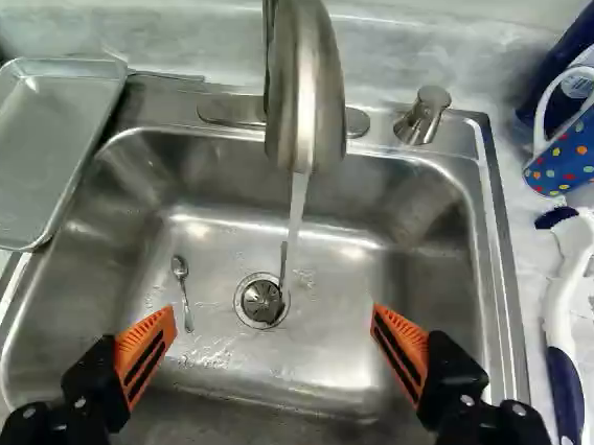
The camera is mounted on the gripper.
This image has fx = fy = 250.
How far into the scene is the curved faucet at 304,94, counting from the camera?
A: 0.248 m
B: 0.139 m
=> B
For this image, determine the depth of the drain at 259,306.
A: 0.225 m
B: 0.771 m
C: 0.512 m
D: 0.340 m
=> C
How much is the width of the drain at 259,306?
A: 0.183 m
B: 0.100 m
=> B
